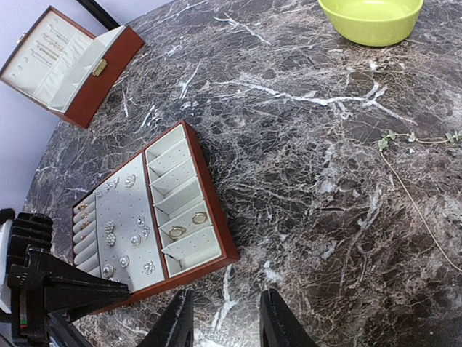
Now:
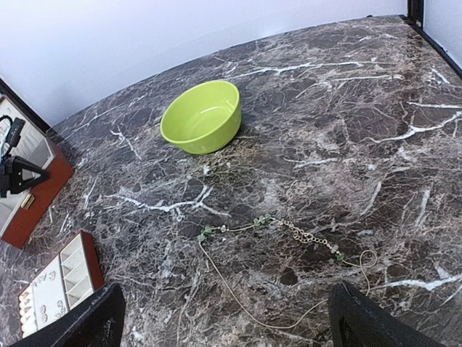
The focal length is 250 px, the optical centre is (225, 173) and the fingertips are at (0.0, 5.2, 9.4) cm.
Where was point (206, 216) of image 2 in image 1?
[384, 118]
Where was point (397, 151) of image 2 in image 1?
out of view
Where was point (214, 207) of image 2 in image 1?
[394, 110]
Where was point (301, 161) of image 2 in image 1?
out of view
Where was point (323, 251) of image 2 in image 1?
out of view
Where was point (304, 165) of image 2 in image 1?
out of view
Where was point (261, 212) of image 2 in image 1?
[451, 127]
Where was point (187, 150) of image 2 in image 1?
[350, 35]
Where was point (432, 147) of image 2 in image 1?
out of view
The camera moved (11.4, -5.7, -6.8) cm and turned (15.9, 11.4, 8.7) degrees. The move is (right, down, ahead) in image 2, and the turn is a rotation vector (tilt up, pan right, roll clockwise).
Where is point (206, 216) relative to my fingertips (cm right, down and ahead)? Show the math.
Match in image 1: (384, 118)
Lens distortion: too large to triangulate
Estimated depth ≈ 27.8 cm
Right of the camera = (x - centre x) · depth / focal length = (206 - 225) · 27.8 / 250 = -2.1 cm
Down from the camera = (y - centre y) · depth / focal length = (216 - 173) · 27.8 / 250 = 4.8 cm
From the fingertips = (right, down, depth) - fingertips = (-2.1, 4.8, 27.8) - (0.0, 5.2, 9.4) = (-2.1, -0.4, 18.4) cm
If I closed now, would that point be between the fingertips? no
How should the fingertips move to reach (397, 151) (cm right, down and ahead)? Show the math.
Match in image 1: out of view, so can't triangulate
Estimated depth ≈ 22.5 cm
Right of the camera ≈ 18.6 cm
Down from the camera ≈ -2.4 cm
From the fingertips = (right, down, depth) - fingertips = (18.6, -2.4, 22.5) - (0.0, 5.2, 9.4) = (18.6, -7.6, 13.1) cm
If I closed now, would that point be between the fingertips? no
